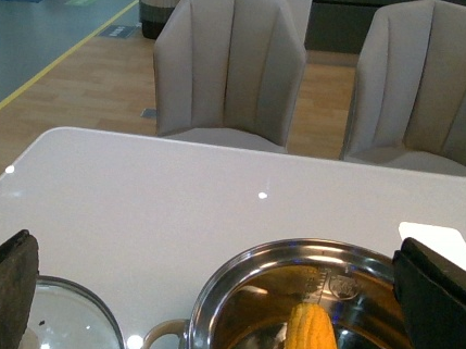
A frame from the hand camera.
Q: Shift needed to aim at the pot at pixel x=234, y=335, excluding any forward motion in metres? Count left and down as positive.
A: (-0.04, +0.26)
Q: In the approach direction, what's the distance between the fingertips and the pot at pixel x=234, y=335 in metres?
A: 0.18
